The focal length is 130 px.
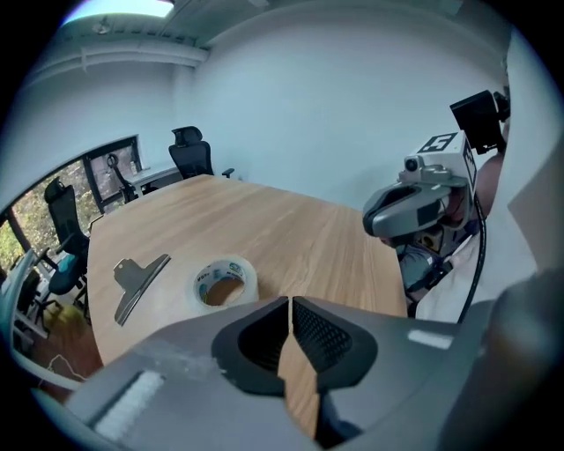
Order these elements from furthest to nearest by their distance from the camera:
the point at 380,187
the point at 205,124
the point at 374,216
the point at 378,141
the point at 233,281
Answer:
the point at 205,124
the point at 380,187
the point at 378,141
the point at 233,281
the point at 374,216

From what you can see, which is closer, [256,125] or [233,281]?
[233,281]

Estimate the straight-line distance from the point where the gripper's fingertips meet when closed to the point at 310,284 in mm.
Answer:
143

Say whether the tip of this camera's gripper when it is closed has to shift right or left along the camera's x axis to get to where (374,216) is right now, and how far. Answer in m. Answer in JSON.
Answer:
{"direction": "right", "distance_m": 0.080}

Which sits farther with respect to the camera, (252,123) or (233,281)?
(252,123)

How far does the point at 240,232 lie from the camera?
34.7 cm

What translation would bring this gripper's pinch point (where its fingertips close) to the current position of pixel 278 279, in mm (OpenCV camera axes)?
(-20, 44, 130)

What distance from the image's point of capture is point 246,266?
0.636ft

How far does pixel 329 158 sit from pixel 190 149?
51.23 inches

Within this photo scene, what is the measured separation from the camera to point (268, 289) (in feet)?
0.724

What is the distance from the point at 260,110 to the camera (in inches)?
44.15

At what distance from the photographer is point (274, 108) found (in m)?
1.064

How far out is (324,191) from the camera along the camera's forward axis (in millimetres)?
1298

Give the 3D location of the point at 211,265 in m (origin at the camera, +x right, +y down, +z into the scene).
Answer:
(-0.117, 0.060, 0.192)

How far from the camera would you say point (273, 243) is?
32.4 centimetres

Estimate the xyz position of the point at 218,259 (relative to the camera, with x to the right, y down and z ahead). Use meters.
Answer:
(-0.105, 0.051, 0.199)

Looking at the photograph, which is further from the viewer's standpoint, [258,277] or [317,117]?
[317,117]

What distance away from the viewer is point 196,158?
1.071 meters

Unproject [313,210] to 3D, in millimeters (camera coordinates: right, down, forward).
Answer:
(108, -64, 490)

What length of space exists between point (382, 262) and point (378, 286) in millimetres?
82

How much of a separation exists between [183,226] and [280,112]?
136.9 cm

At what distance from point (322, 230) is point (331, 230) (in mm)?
29

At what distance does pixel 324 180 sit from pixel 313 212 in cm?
91.6

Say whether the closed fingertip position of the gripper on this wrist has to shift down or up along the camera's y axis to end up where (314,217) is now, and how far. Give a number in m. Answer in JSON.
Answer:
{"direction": "up", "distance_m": 0.091}

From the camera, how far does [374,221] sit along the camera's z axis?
0.376ft

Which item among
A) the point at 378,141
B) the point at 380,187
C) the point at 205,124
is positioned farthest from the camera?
the point at 205,124

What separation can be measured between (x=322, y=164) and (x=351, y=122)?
447 mm
